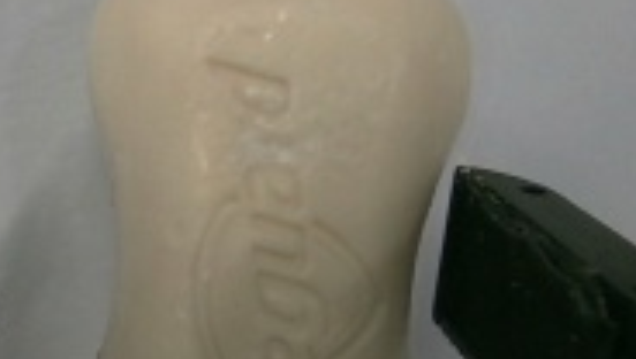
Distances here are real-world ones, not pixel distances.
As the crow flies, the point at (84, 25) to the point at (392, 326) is 7 centimeters.
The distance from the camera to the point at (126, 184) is 9 centimeters.
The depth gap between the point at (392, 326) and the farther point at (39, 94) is 2 centimeters.
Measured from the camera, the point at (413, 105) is 10 centimeters away.
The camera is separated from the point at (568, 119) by 13 centimeters.
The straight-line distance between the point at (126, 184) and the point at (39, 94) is 3 centimeters.
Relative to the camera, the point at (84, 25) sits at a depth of 12 centimeters.
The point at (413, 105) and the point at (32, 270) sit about 6 centimeters from each other.
